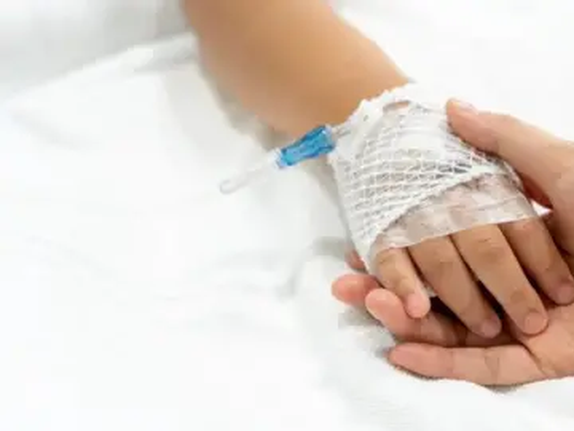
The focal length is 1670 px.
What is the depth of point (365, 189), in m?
0.645
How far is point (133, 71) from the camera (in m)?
0.749
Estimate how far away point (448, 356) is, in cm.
60.0
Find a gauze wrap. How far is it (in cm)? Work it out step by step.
Location: (416, 176)
Endpoints: (335, 149), (534, 214)
Size in pixels = √((534 − 335)² + (214 − 149)²) = 209 px
Physical size ≈ 8.0 cm
Depth = focal length × physical size ÷ size in pixels = 1670 × 8.0 ÷ 209 = 63.9 cm
